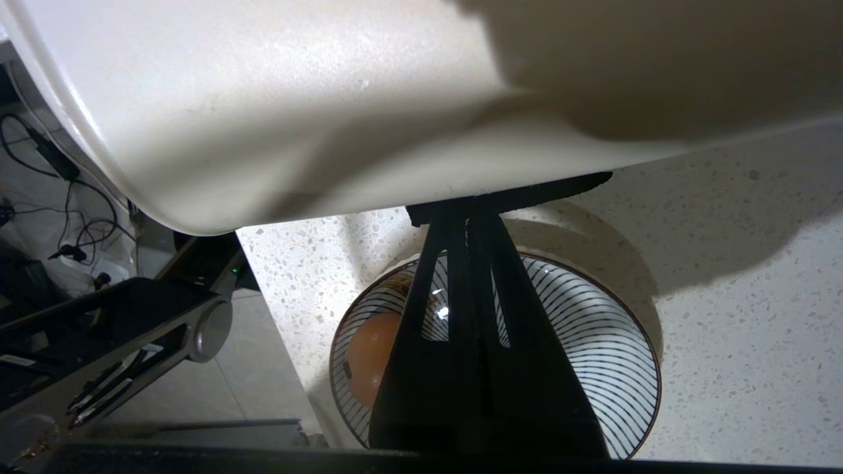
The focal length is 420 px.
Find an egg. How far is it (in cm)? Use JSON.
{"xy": [365, 358], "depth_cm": 22.6}
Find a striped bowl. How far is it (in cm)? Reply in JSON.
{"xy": [593, 343], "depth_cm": 21.7}
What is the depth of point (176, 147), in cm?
6.5
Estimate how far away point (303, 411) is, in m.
1.372
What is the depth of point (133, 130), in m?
0.061
